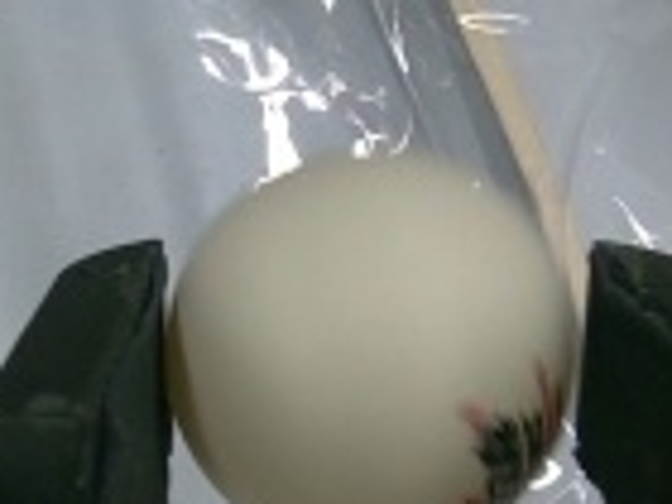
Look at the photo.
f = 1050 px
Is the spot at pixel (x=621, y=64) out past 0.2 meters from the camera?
Yes.
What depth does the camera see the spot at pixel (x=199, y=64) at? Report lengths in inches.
12.9 inches.
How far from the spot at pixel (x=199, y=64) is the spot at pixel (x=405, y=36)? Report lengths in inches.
2.8 inches.
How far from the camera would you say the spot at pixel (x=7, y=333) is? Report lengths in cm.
28.6 centimeters.
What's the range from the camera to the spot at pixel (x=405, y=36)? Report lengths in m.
0.350 meters.
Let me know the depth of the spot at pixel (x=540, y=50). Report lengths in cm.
36.4 centimeters.
